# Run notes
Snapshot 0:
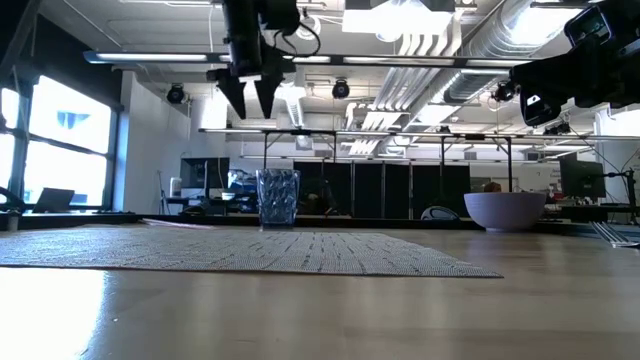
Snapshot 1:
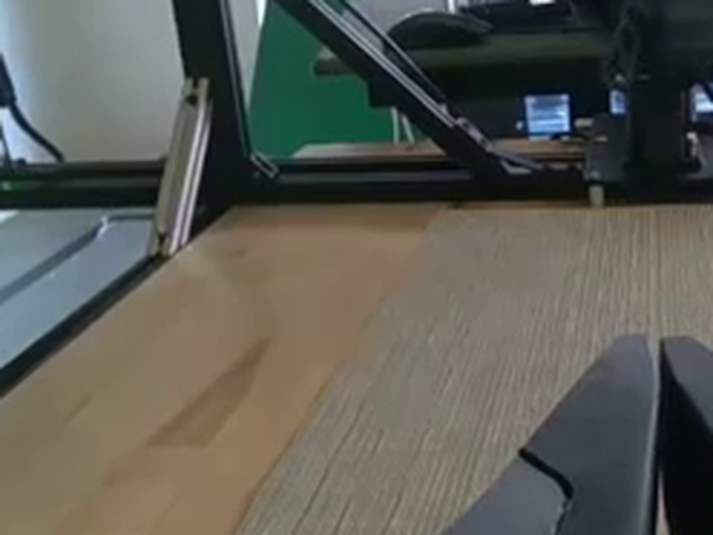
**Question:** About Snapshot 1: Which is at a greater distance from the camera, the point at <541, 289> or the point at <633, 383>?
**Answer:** The point at <541, 289> sits farther back.

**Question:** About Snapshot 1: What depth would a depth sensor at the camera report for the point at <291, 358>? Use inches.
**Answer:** 21.6 inches, roughly.

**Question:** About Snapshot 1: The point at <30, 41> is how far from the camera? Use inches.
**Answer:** Its depth is about 142.3 inches.

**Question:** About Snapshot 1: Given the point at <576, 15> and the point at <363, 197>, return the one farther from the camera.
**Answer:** It would be the point at <576, 15>.

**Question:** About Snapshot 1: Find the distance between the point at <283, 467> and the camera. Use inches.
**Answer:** Approximately 17.4 inches.

